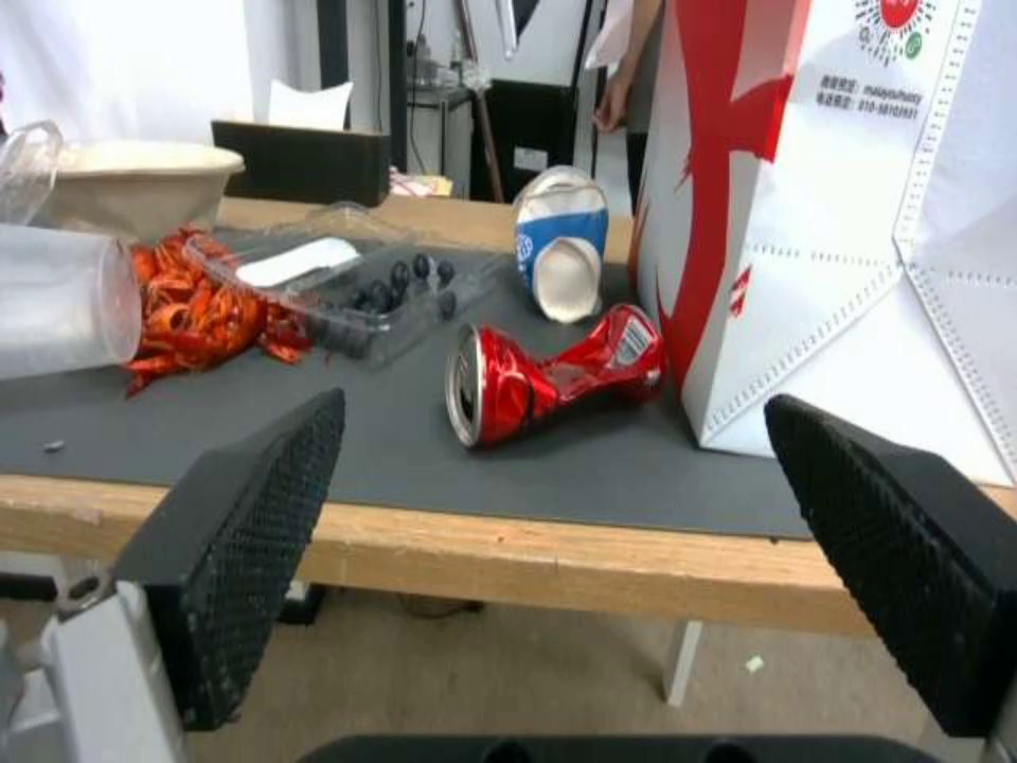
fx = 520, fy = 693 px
the blue-and-white paper cup at [561, 254]_width	87 millimetres.
depth to the blue-and-white paper cup at [561, 254]	453 millimetres.
the crushed red can at [552, 372] depth value	322 millimetres.
the takeout bag at [838, 213] distance from lens	261 millimetres.
